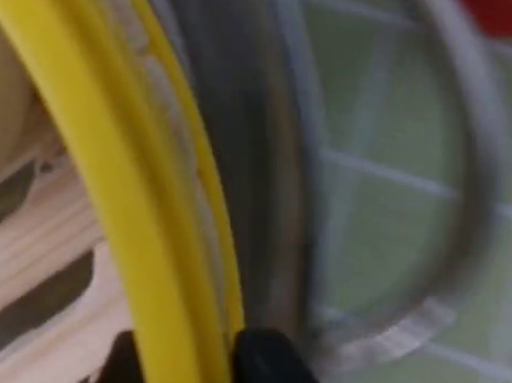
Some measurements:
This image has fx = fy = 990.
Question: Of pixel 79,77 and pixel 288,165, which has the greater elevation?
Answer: Pixel 79,77

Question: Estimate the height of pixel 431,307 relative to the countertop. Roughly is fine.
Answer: About 7 cm

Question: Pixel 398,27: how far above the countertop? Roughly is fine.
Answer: About 0 cm

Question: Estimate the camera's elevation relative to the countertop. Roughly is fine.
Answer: About 27 cm

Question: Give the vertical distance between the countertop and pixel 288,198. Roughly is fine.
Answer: About 7 cm

